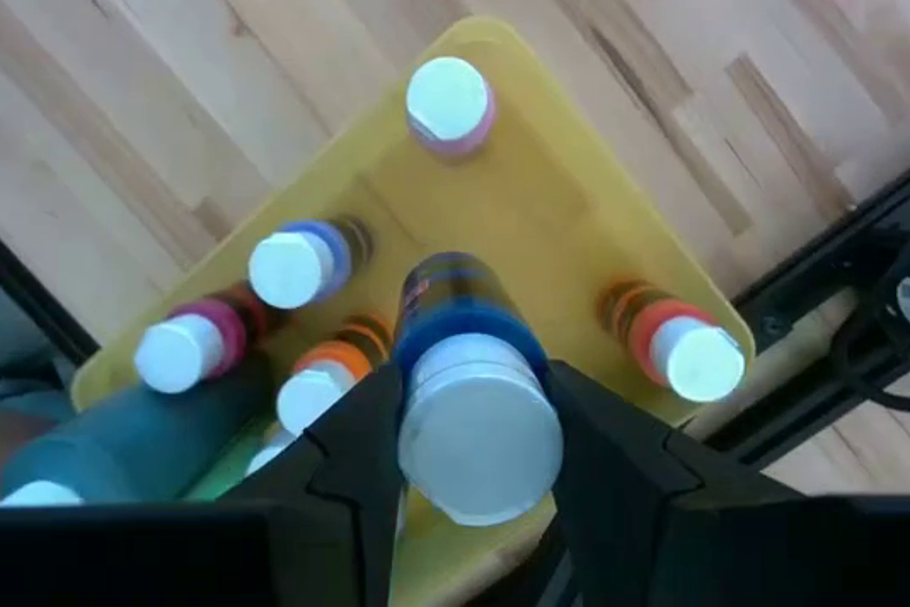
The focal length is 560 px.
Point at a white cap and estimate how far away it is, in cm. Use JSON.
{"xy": [696, 353], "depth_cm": 19.4}
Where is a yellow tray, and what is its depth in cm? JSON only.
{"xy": [537, 205], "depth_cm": 28.6}
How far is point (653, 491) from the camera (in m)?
0.065
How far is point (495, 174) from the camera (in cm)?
28.5
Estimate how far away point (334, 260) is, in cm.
21.7
